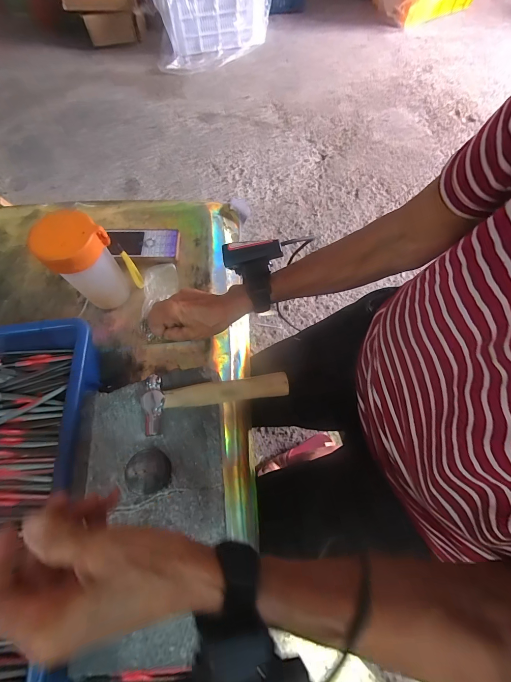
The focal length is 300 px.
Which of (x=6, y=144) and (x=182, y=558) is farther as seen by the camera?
(x=6, y=144)

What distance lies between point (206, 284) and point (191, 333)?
0.332 ft

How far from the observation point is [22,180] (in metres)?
1.22

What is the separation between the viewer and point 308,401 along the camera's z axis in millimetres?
482

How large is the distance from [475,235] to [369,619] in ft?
0.83

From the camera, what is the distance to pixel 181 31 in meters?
1.41

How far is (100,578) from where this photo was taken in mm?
167

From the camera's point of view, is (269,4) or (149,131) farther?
(269,4)

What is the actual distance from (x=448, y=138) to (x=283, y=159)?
0.72m

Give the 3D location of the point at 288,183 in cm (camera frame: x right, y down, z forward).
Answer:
(13.6, -65.1, 122.6)

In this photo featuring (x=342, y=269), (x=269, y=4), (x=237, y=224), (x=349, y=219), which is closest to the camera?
(x=342, y=269)

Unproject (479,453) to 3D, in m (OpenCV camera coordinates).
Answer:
(0.139, 0.070, 0.195)

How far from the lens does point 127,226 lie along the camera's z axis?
0.48 meters

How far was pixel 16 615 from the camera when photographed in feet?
0.51

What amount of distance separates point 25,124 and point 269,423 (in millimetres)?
1772

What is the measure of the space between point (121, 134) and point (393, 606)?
175.8 cm

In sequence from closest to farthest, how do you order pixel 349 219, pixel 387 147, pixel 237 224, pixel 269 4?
pixel 237 224 < pixel 349 219 < pixel 387 147 < pixel 269 4

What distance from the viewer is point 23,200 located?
1.17m

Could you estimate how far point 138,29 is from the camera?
1.58 meters

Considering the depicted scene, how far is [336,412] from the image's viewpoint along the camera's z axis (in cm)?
47.6

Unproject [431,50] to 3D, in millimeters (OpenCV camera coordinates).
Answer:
(910, -1502, 1509)

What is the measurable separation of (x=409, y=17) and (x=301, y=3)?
0.61 m
